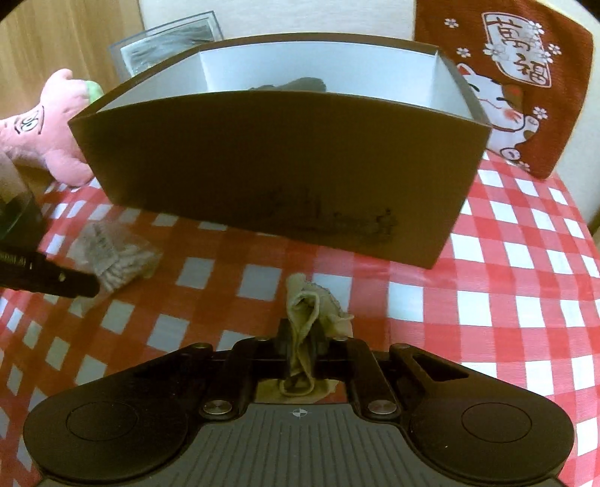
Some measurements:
- deeper of the box at 277,168 and the spot at 360,142: the box at 277,168
- deeper of the beige sock at 302,330 and the spot at 390,85: the spot at 390,85
- deeper of the spot at 239,179 and the spot at 510,150: the spot at 510,150
- deeper of the spot at 68,318 and the spot at 492,203: the spot at 492,203
- straight-line distance the beige sock at 302,330 to the box at 277,168: 98 millimetres
